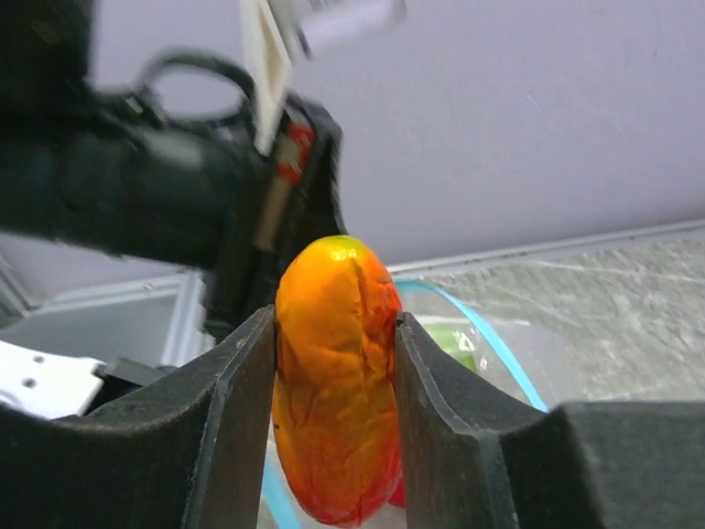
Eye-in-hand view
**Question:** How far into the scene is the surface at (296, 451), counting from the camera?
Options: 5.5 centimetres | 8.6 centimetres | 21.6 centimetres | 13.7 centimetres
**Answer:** 13.7 centimetres

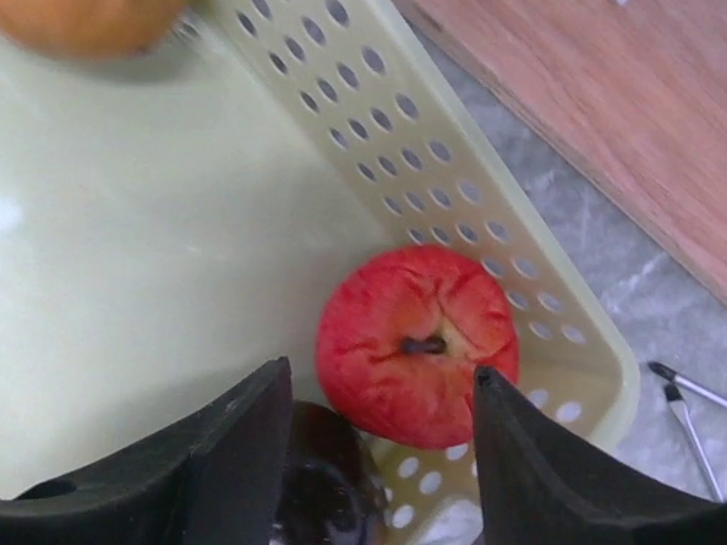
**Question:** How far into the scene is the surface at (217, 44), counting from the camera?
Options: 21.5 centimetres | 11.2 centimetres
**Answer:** 21.5 centimetres

